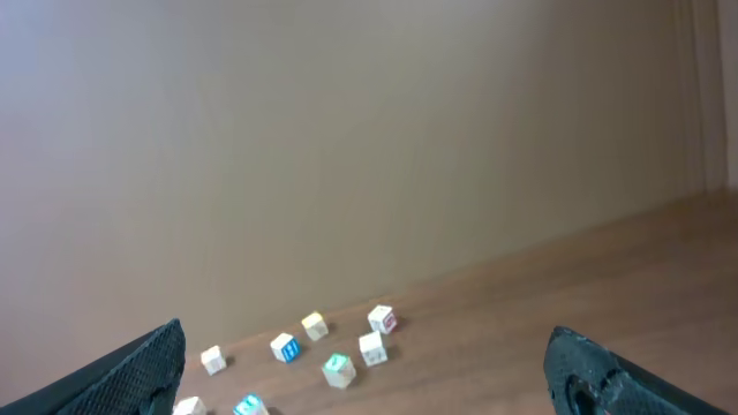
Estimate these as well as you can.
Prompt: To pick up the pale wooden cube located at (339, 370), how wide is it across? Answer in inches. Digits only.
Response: 1.6

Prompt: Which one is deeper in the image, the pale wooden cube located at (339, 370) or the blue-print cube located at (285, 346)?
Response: blue-print cube

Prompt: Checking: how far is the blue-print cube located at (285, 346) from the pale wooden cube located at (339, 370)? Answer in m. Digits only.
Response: 0.137

